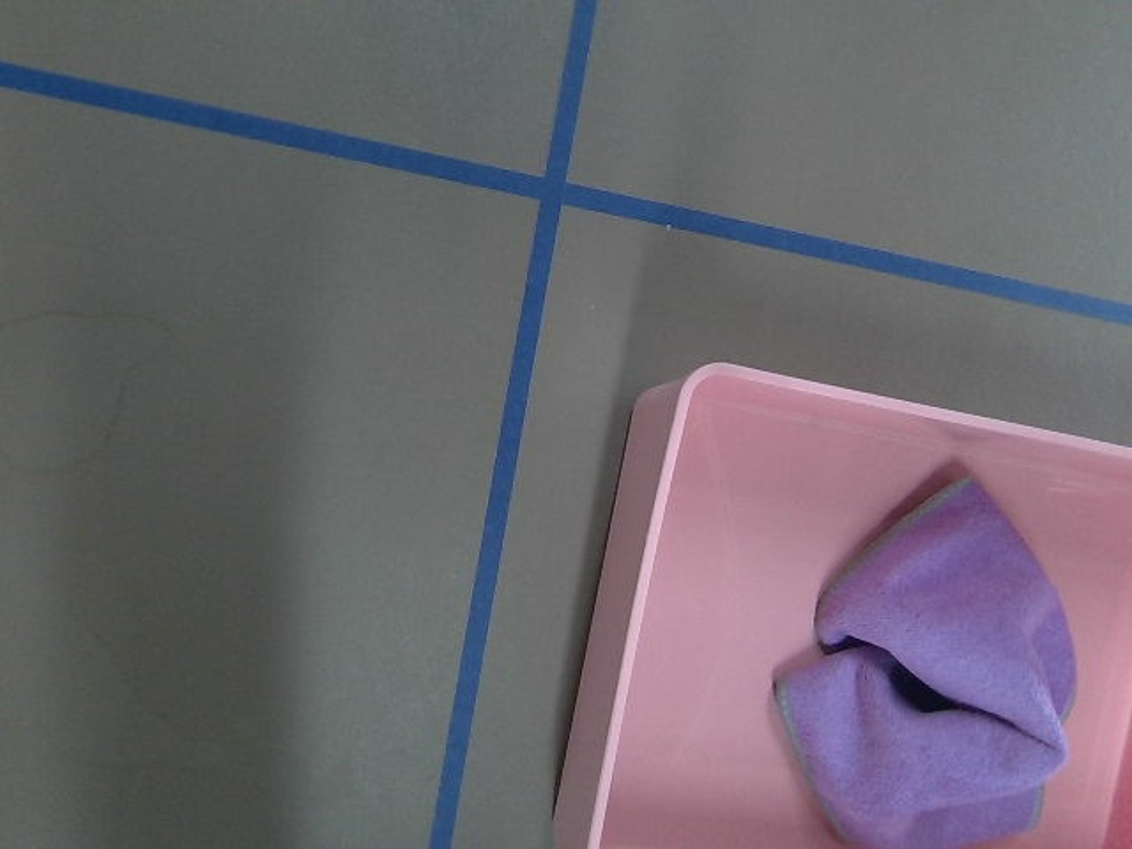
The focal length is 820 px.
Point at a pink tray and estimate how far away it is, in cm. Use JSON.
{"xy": [690, 584], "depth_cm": 39.5}
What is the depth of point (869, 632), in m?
0.40
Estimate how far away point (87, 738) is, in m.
0.36
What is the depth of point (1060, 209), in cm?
42.0
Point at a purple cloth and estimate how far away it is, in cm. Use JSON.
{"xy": [945, 681], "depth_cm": 39.0}
